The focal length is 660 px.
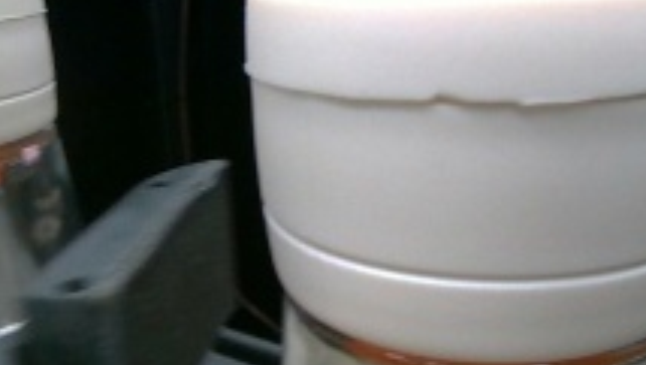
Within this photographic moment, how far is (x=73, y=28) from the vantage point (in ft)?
3.958

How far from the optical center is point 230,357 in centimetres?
21.7

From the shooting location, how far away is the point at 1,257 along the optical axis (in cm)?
13.3

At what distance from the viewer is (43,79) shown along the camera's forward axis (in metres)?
0.138

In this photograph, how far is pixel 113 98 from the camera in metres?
1.300

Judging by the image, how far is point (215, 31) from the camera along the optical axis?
1303 mm

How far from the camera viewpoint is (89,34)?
1232 millimetres

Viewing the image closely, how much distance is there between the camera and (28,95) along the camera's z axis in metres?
0.133
